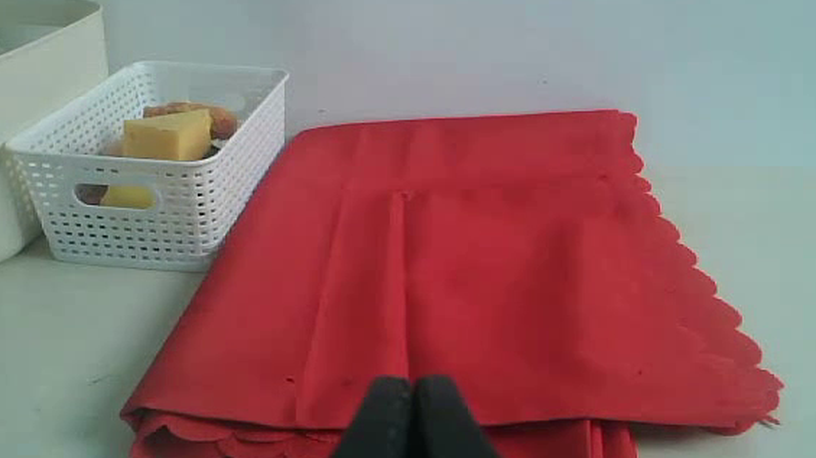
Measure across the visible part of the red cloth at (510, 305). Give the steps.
True size ≈ 34.9 cm
Endpoints: (212, 267), (750, 337)
Apparent size = √((750 − 212)² + (337 − 267)²) = 543 px
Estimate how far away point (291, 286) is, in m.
0.464
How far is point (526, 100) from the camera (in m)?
0.660
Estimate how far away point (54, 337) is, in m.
0.443
